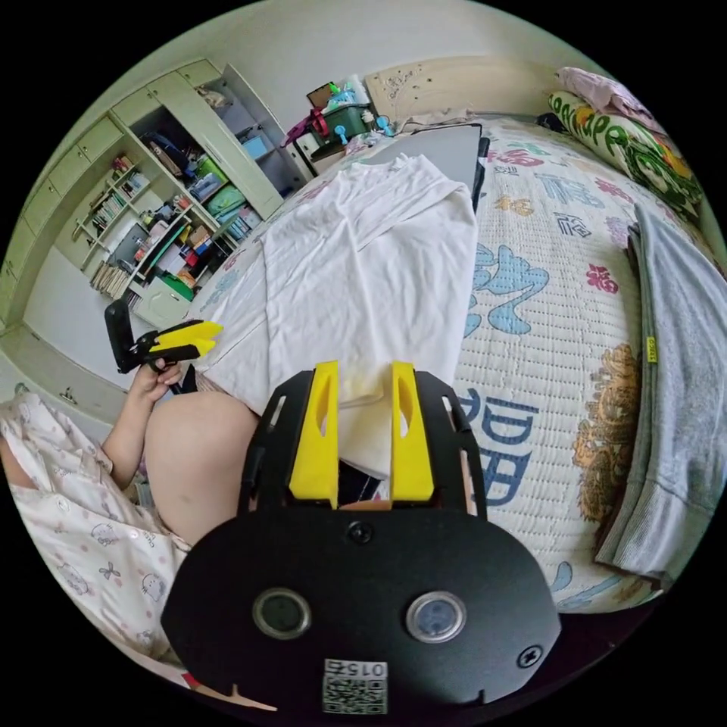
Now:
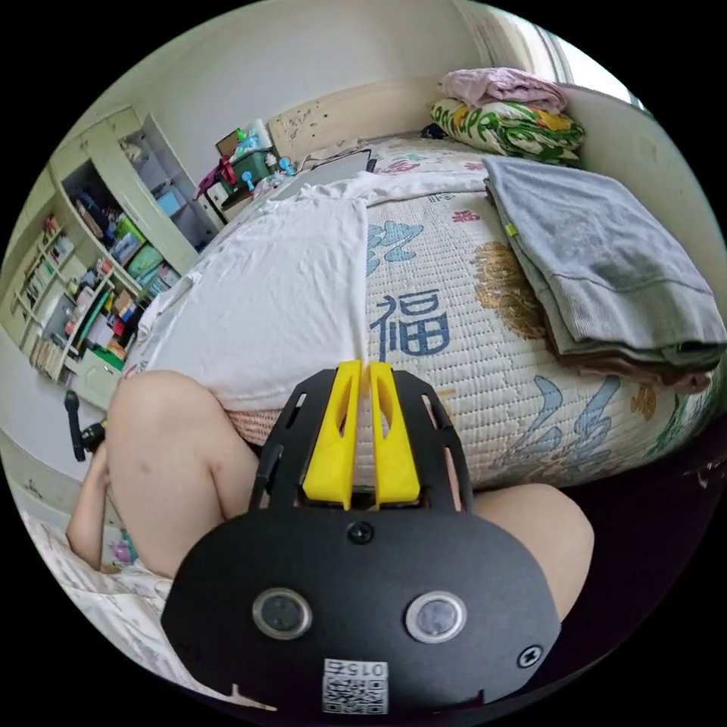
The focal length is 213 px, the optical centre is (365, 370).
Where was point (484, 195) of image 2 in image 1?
[624, 246]
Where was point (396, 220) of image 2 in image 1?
[514, 249]
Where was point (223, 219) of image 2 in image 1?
[311, 170]
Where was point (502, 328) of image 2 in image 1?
[574, 499]
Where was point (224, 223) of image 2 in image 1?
[313, 174]
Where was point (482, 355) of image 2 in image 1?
[534, 526]
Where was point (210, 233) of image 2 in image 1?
[297, 181]
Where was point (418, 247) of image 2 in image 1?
[536, 315]
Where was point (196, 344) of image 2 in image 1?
[246, 344]
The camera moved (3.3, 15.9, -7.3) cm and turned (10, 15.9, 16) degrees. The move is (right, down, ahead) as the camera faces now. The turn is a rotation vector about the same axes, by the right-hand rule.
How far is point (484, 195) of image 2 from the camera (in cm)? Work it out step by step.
Match in image 1: (624, 246)
Lens distortion: too large to triangulate
Estimated depth ≈ 42.3 cm
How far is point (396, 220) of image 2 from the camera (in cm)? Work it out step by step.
Match in image 1: (514, 249)
Lens distortion: too large to triangulate
Estimated depth ≈ 44.1 cm
